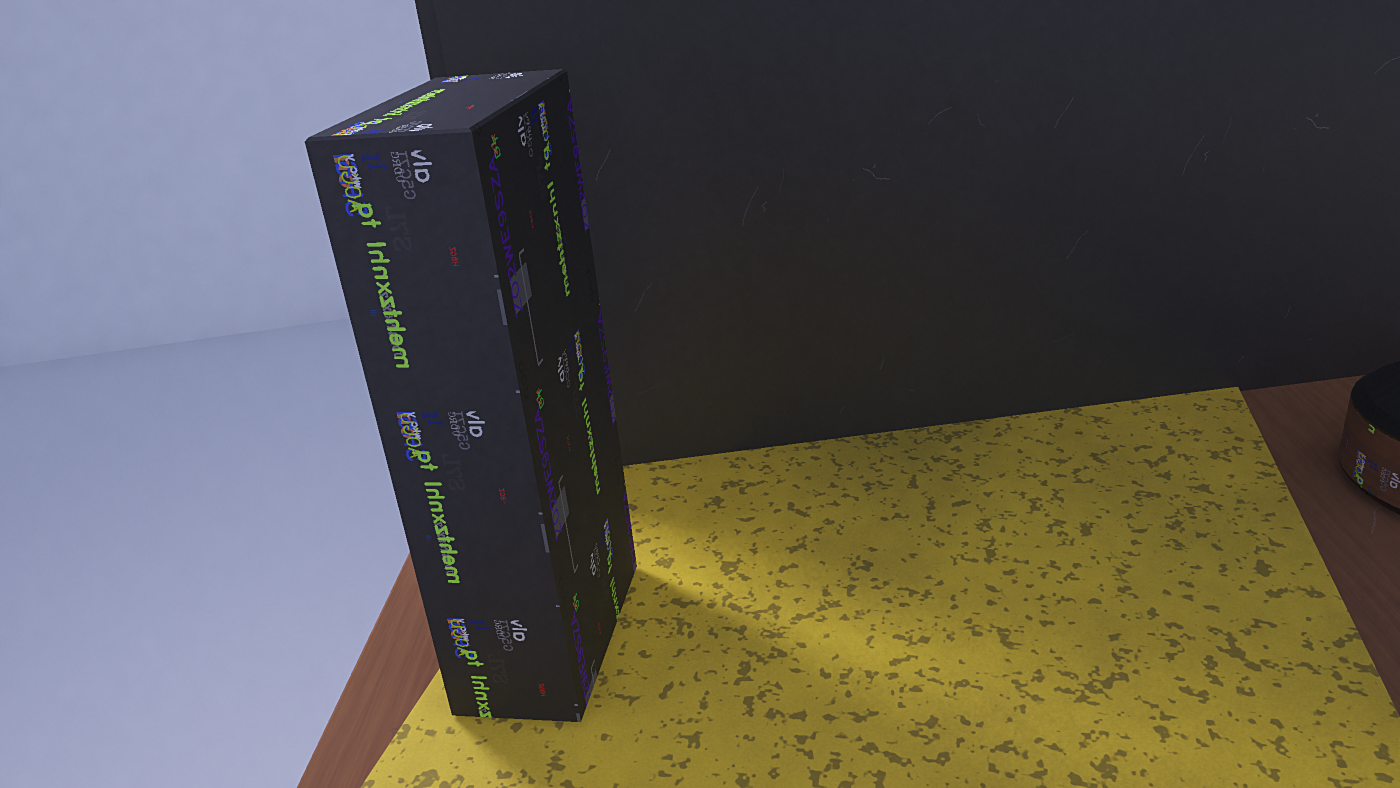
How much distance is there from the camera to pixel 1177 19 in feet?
1.30

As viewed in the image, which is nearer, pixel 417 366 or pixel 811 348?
pixel 417 366

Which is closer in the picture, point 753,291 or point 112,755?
point 753,291

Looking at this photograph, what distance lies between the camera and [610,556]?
349 millimetres

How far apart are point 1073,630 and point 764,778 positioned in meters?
0.12

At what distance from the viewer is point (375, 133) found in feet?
0.79

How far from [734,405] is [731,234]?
0.251 ft

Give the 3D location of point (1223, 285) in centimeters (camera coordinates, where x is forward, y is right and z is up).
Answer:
(44.7, 22.6, 4.7)

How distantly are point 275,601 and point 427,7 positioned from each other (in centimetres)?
186.6

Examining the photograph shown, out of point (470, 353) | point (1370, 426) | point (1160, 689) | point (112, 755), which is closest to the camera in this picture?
point (470, 353)

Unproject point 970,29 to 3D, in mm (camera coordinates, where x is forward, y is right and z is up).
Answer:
(389, 102, 137)

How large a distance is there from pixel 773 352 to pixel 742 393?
2.3cm

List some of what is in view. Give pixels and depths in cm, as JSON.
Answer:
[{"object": "box", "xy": [487, 378], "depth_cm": 26.5}]

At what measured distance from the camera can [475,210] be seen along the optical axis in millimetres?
245

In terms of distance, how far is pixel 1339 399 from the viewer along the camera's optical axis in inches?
17.95

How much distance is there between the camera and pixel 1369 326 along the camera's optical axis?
46.3 centimetres

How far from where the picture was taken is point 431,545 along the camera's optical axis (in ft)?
0.96

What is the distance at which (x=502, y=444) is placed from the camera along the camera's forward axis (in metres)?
0.27
